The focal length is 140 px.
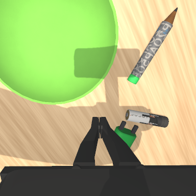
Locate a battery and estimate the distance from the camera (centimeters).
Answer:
(146,118), 22.4 centimeters

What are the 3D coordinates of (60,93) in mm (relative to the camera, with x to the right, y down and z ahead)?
(-52, -7, 193)

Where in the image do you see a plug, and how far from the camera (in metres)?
(126, 133), 0.230 metres

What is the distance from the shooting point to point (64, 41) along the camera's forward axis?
191 mm

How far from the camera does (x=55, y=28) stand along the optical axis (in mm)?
185

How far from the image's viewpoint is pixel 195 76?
0.23 meters

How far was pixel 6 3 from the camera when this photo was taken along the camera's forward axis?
15.9 cm

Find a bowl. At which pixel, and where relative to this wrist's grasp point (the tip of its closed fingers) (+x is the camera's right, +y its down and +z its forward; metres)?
(47, 45), offset (-0.071, -0.098, 0.047)

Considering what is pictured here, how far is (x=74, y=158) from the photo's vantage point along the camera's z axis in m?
0.26

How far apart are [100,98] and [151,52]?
0.317 feet

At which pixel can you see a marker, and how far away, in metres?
[152,48], 0.192 metres

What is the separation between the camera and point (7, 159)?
25.6 centimetres

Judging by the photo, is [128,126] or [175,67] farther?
[128,126]

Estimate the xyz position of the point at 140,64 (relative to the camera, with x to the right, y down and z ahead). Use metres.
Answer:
(0.059, -0.046, 0.200)

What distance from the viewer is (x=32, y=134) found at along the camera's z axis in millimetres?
241

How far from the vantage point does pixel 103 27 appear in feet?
0.57

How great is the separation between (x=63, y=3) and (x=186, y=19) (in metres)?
0.17

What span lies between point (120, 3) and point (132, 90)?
0.12 meters

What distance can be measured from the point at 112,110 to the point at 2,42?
0.601 ft
